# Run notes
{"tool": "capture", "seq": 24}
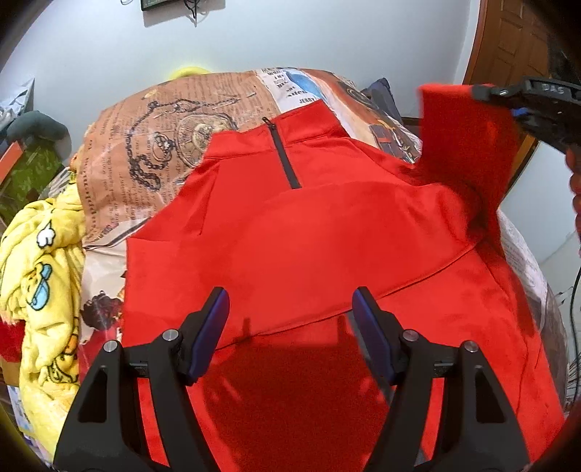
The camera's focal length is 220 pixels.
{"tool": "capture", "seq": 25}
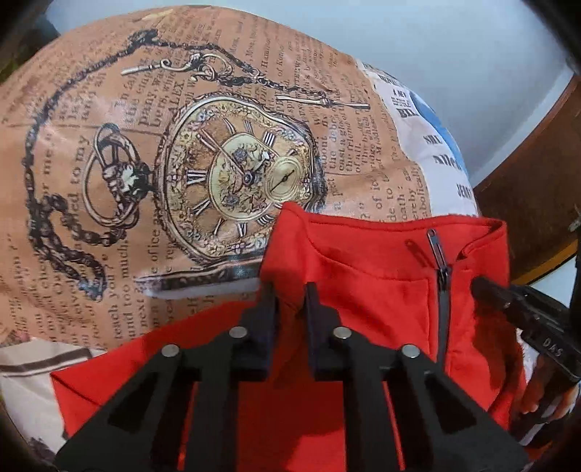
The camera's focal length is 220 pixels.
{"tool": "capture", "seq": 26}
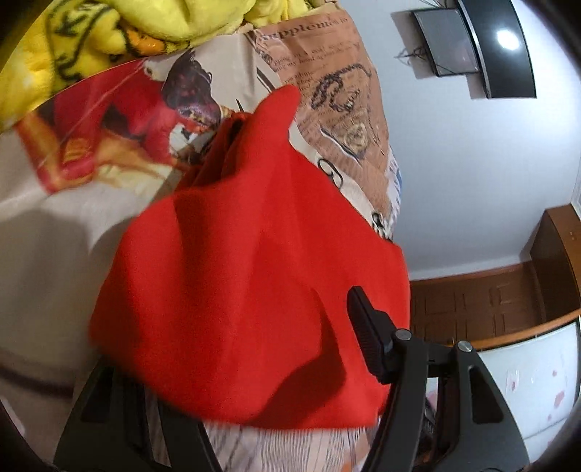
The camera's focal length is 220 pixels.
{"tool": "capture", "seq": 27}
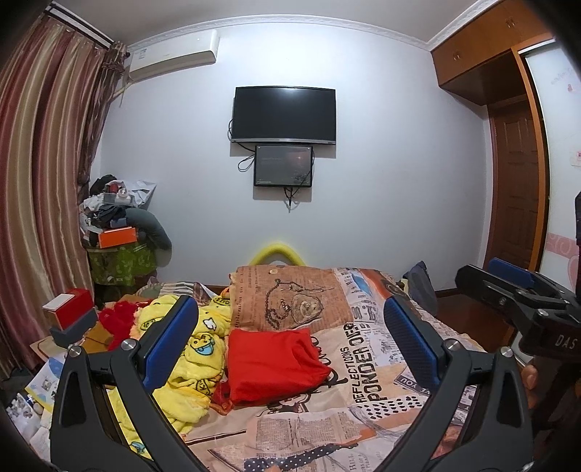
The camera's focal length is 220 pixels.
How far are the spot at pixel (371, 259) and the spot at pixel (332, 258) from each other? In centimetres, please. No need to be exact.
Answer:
33 centimeters.
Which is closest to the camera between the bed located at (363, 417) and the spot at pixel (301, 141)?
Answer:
The bed located at (363, 417).
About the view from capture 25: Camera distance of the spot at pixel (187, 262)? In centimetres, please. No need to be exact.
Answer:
11 centimeters.
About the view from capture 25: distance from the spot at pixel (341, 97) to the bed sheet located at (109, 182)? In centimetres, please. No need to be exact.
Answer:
19 centimeters.
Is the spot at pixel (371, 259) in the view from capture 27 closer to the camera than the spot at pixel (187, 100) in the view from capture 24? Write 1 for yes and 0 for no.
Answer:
0
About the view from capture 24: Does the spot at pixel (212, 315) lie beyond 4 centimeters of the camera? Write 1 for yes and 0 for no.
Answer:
1
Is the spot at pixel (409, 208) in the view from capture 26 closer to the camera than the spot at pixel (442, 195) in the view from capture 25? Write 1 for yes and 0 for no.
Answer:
0
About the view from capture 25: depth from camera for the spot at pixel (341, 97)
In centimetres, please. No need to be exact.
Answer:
17 centimeters.
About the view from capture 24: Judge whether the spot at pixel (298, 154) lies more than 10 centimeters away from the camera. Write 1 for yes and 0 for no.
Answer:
1
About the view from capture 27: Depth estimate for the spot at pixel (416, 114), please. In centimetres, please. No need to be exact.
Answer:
148 centimeters.
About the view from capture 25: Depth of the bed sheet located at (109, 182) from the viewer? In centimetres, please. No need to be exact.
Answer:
8 centimeters.
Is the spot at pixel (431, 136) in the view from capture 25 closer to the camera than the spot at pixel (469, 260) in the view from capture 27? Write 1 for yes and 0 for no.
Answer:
1
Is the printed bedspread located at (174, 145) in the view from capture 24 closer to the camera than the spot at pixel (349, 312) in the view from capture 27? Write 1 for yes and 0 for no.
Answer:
1
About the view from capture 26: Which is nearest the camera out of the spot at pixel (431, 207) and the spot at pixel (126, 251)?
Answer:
The spot at pixel (126, 251).
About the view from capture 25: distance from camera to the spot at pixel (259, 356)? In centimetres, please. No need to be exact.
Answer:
7 centimeters.
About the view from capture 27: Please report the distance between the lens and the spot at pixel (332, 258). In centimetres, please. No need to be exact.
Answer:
170 centimeters.
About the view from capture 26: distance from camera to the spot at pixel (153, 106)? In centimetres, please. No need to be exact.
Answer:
12 centimeters.
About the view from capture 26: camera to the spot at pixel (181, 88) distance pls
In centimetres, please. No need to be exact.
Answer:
14 centimeters.
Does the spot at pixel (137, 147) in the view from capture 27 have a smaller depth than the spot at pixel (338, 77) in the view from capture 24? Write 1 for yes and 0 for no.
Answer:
0
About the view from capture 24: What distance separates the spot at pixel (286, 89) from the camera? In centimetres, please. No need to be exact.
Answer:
42 centimeters.
